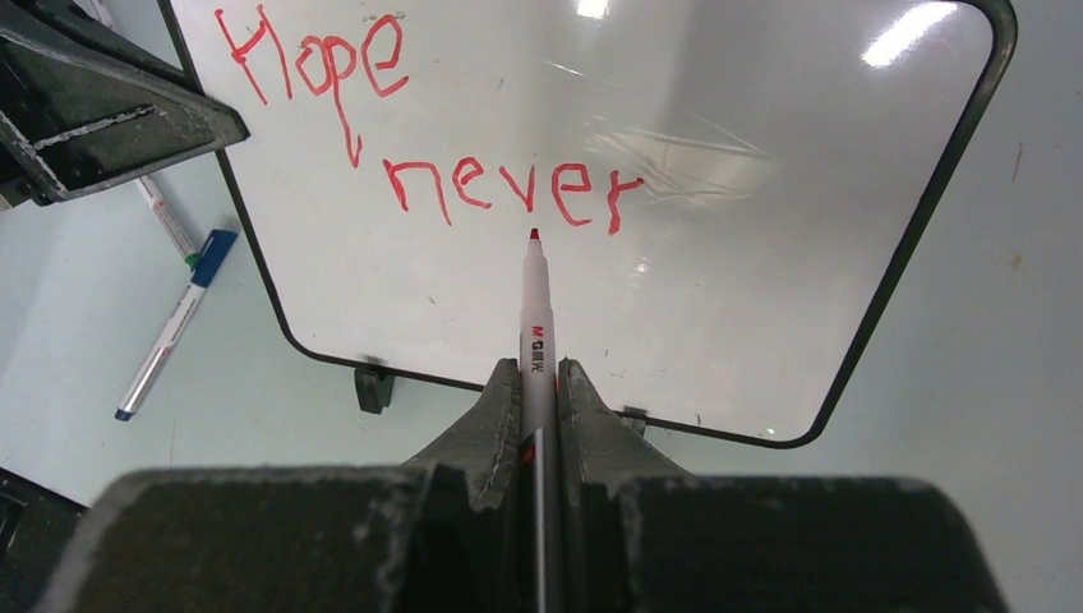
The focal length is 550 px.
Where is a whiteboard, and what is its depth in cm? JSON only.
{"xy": [727, 128], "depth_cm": 19.5}
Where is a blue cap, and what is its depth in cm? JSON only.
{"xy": [220, 242], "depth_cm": 36.7}
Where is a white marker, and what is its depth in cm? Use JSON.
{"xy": [539, 450], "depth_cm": 9.1}
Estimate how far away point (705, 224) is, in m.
0.22
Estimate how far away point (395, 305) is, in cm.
29.2
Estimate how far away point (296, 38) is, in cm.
21.5
